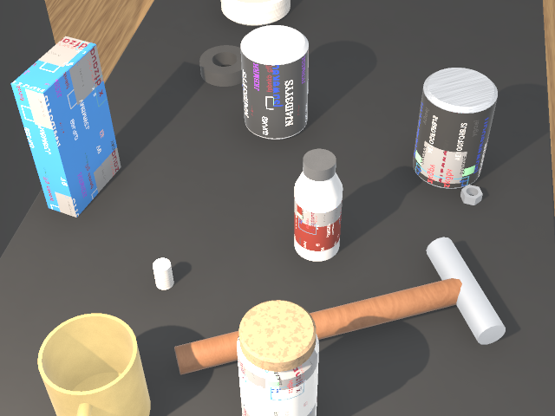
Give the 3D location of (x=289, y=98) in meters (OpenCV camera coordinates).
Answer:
(0.013, -0.120, 0.880)

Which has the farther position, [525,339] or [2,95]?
[2,95]

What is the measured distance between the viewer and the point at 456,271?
0.744 m

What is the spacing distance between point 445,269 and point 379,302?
0.257 feet

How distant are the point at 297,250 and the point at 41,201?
28.1 cm

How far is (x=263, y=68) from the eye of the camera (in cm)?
85.0

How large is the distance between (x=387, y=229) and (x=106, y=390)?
34.7 cm

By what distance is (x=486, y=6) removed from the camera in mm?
1120

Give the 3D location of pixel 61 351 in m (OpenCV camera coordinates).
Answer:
(-0.174, 0.116, 0.647)

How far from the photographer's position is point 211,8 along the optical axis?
3.697 feet

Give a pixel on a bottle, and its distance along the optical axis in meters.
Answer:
(317, 207), 0.737 meters

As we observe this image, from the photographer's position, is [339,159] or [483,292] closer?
[483,292]

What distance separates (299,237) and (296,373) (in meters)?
0.220

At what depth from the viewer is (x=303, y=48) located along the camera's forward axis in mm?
859

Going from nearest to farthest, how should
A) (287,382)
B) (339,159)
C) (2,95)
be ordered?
(287,382) → (339,159) → (2,95)

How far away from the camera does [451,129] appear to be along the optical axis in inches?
31.49

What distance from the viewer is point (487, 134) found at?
0.824 m

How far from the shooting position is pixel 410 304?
2.369 ft
